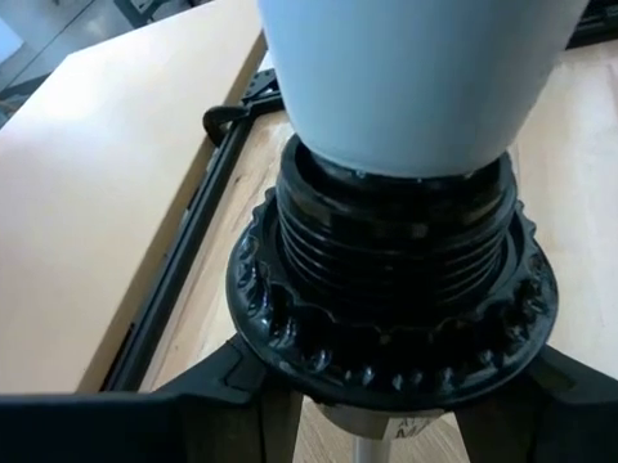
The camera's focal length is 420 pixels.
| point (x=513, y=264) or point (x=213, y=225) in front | Point (x=513, y=264) |
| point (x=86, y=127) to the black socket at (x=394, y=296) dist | 928 millimeters |
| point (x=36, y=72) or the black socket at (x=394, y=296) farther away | Point (x=36, y=72) |
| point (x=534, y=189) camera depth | 347 millimeters |
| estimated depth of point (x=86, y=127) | 846 millimeters |
